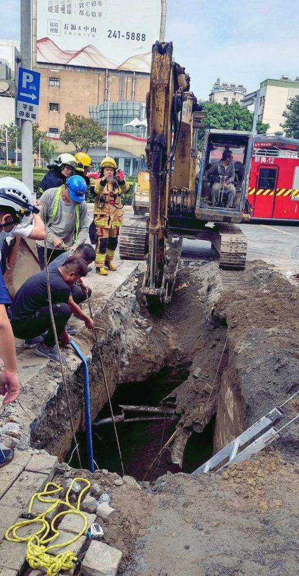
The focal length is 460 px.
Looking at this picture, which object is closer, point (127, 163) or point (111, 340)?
point (111, 340)

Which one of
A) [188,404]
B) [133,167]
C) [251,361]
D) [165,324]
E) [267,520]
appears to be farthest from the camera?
[133,167]

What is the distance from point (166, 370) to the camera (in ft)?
23.7

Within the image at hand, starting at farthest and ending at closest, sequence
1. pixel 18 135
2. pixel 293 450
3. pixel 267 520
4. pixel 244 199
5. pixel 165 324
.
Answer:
pixel 18 135 → pixel 244 199 → pixel 165 324 → pixel 293 450 → pixel 267 520

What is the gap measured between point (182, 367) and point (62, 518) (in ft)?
15.0

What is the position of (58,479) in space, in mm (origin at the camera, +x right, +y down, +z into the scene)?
(-621, 1306, 3111)

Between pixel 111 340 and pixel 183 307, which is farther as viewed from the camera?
pixel 183 307

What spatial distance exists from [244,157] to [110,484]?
318 inches

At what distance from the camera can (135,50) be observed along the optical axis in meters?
46.8

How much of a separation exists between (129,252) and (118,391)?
10.8 feet

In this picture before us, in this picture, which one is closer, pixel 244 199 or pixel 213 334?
pixel 213 334

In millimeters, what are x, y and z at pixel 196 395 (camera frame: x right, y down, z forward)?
(648, 1477, 6258)

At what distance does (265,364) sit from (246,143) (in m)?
6.32

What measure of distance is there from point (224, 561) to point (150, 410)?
12.5ft

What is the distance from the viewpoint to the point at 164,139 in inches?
230

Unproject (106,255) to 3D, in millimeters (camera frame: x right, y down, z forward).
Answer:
(-767, -582, 8078)

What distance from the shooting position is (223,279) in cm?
850

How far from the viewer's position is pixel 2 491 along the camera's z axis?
2.81 meters

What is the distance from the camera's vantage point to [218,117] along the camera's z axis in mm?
42875

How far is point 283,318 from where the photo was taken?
20.1 feet

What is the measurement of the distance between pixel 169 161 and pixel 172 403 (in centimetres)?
337

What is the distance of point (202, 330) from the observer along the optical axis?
720cm

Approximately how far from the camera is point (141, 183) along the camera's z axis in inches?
503
